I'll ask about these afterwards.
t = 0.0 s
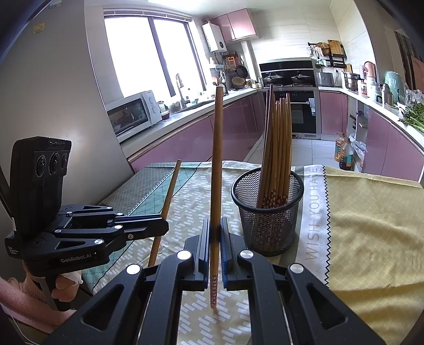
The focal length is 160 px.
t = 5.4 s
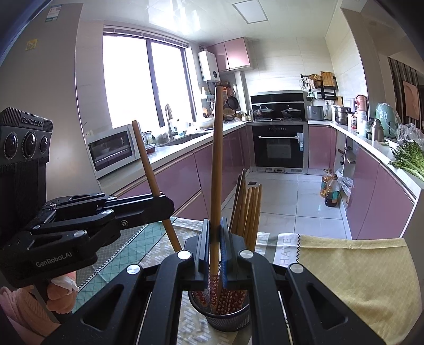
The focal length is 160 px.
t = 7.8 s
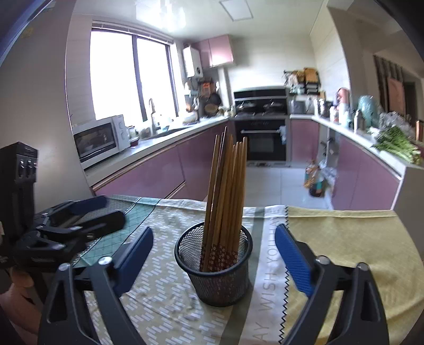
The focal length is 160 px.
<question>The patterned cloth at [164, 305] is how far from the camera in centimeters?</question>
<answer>18.4</answer>
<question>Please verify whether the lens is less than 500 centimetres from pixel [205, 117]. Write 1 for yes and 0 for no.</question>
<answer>1</answer>
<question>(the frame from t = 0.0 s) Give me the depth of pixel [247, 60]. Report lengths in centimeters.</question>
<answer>211.4</answer>
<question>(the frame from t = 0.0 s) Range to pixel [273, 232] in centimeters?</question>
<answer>17.7</answer>
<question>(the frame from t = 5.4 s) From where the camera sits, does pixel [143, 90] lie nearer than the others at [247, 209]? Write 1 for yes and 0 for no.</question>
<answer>0</answer>
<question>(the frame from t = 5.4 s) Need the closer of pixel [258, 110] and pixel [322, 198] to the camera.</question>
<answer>pixel [322, 198]</answer>
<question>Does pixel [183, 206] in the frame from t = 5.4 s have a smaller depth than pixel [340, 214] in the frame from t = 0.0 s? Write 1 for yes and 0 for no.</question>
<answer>0</answer>
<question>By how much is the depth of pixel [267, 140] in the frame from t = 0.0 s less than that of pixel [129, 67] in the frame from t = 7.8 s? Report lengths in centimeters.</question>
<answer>109.2</answer>
